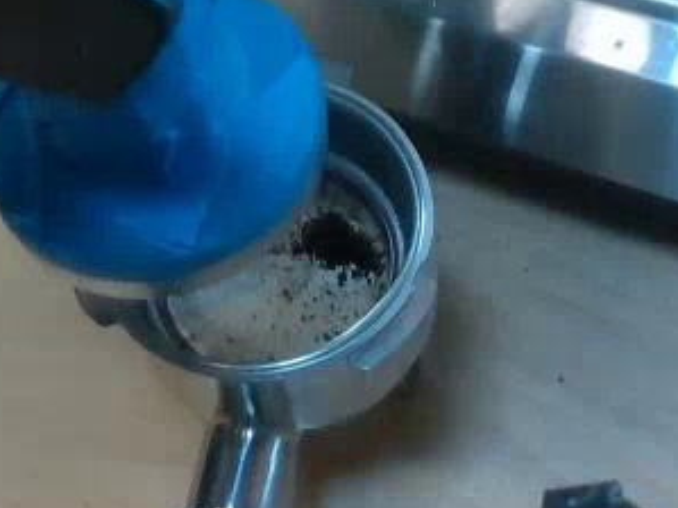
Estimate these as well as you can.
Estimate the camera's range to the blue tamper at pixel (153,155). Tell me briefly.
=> Depth: 17.9 cm.
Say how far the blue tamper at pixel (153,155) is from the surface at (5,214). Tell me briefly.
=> Around 2.6 cm.
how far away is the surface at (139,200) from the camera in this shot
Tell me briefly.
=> The camera is 18.3 cm from the surface at (139,200).
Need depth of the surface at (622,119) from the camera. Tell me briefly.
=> Close to 27.1 cm.
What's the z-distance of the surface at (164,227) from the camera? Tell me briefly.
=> It's roughly 18.3 cm from the lens.
